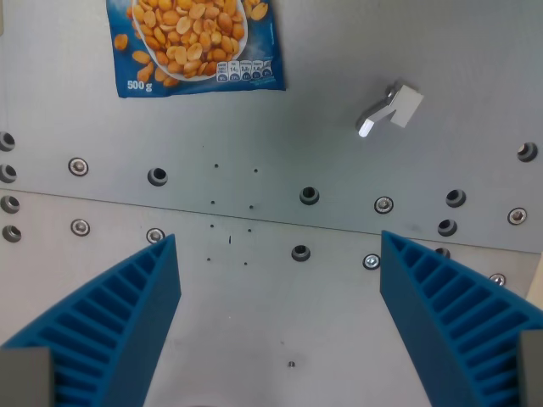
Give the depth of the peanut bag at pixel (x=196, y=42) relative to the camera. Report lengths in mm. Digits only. 338
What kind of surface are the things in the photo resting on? A grey metal surface with holes
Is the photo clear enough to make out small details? Yes, it is fairly sharp and evenly lit, so small holes and printed text can be made out.
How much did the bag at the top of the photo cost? Can't tell from the photo
